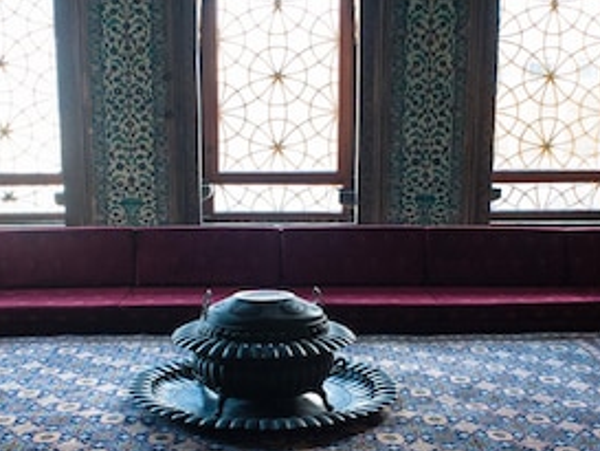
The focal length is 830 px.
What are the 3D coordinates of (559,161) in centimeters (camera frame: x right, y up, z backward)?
(181, 43, -594)

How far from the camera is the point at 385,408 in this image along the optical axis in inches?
123

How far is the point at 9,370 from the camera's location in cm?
366

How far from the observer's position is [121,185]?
567cm

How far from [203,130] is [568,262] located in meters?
2.56

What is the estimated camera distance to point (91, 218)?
18.6ft

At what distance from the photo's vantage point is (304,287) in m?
4.79

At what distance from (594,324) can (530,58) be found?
83.7 inches

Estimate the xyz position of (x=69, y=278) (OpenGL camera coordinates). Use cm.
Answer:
(-135, -31, -481)

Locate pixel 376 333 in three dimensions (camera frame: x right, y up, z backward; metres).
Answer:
(0.41, -0.58, -4.40)

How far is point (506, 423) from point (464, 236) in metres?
2.04

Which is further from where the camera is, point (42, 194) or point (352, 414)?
point (42, 194)

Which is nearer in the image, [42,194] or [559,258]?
[559,258]

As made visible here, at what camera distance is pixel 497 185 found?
594 centimetres

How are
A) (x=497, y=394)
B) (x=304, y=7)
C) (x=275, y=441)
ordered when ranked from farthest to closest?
(x=304, y=7) → (x=497, y=394) → (x=275, y=441)

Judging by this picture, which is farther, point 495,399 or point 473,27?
point 473,27

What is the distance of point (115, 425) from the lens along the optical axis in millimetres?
2970

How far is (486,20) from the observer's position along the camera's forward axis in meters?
5.64

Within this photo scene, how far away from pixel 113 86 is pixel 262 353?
3260 mm

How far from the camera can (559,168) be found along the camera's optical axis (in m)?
5.95

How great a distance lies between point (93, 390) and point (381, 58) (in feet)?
10.4

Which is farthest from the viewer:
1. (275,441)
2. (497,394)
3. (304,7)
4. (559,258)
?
(304,7)

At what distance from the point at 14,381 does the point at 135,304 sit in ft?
3.17
